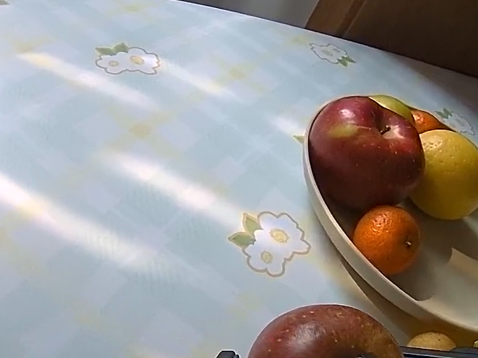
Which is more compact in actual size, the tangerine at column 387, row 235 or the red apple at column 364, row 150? tangerine
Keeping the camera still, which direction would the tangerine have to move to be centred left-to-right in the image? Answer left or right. left
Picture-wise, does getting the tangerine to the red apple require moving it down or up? up
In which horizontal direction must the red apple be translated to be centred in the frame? left
